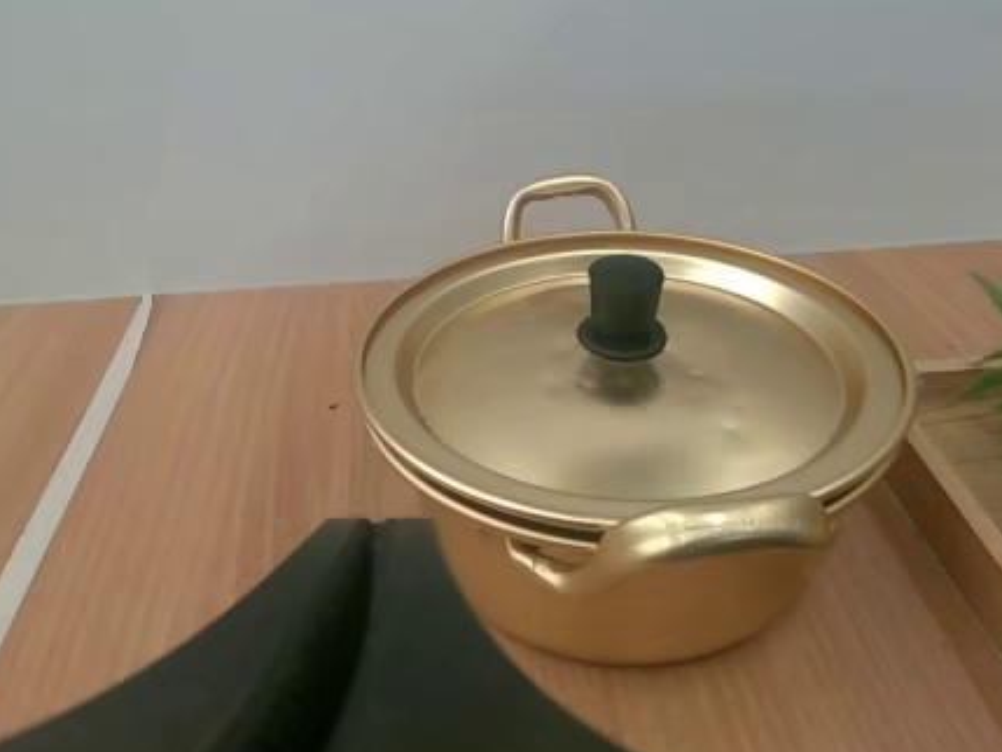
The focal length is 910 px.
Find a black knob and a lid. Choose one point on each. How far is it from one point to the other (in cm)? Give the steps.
Black knob: at (624, 332), depth ≈ 27.6 cm
Lid: at (701, 372), depth ≈ 27.2 cm
Offset in the image plane ≈ 2.5 cm
Depth offset = 27.6 - 27.2 = 0.4 cm
Straight-line distance = √(offset in the image plane² + depth offset²) = √(2.5² + 0.4²) = 2.5 cm
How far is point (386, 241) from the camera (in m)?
0.488
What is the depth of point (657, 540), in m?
0.198
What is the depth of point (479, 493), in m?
0.234
